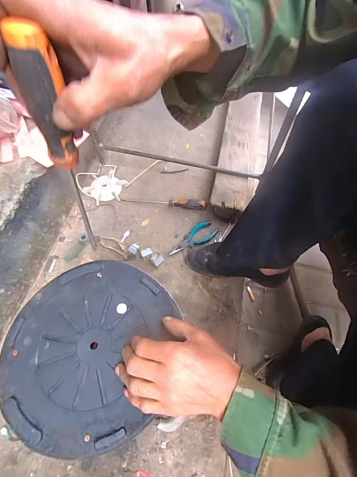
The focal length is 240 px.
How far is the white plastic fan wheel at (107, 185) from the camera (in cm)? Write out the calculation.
Edge pixels: (113, 170), (89, 197)
Physical size across the view ≈ 10.8 cm
Apparent size = √((113 - 89)² + (197 - 170)²) = 36 px
Distance from the camera = focal length × physical size / apparent size = 240 × 10.8 / 36 = 72.0 cm
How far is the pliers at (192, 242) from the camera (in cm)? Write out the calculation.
Edge pixels: (166, 257), (210, 221)
Physical size across the view ≈ 15.8 cm
Apparent size = √((210 - 166)² + (257 - 221)²) = 57 px
Distance from the camera = focal length × physical size / apparent size = 240 × 15.8 / 57 = 66.5 cm
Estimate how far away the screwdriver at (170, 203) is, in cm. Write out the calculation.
Edge pixels: (119, 200), (205, 200)
Physical size across the view ≈ 25.2 cm
Apparent size = 205 - 119 = 86 px
Distance from the camera = focal length × physical size / apparent size = 240 × 25.2 / 86 = 70.3 cm
